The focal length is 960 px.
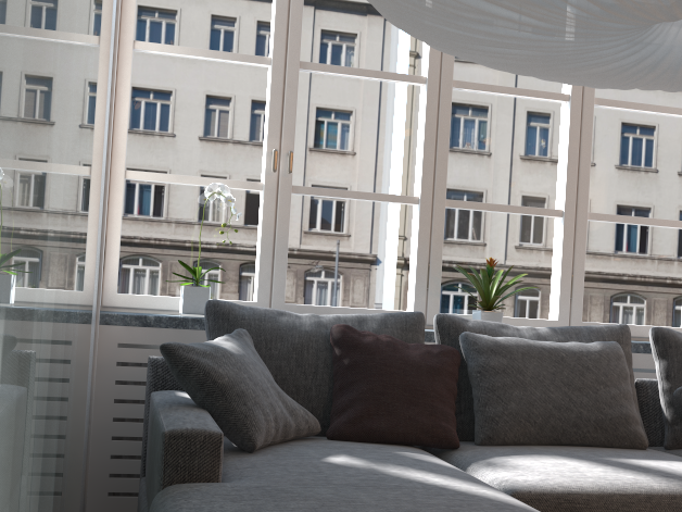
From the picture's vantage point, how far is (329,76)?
58.9 meters

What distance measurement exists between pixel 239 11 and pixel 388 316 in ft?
192

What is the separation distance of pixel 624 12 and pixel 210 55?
2.58 m

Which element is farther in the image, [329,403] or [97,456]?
[97,456]

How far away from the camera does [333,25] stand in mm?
58894

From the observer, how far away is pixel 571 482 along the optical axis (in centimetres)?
277

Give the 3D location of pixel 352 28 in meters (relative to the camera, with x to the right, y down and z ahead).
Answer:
(0.70, -13.74, 58.69)

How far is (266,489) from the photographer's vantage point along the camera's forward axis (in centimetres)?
230

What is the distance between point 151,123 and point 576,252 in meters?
58.0

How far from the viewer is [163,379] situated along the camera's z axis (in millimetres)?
3384

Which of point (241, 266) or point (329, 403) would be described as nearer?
point (329, 403)

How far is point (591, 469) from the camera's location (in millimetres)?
2933

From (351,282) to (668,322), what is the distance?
60.5ft

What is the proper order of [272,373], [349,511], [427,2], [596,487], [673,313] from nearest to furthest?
[427,2], [349,511], [596,487], [272,373], [673,313]

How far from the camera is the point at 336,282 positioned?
2291 inches

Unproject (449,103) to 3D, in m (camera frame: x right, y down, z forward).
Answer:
(0.48, -0.67, 4.25)

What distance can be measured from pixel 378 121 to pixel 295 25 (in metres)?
54.7

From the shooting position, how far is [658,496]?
2760 mm

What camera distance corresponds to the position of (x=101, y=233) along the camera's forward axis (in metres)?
3.42

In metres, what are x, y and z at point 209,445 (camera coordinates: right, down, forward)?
(-0.33, 0.48, 2.42)

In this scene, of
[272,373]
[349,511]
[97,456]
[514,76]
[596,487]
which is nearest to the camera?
[349,511]

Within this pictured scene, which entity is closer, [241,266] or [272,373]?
[272,373]

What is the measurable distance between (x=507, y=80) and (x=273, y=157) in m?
52.1
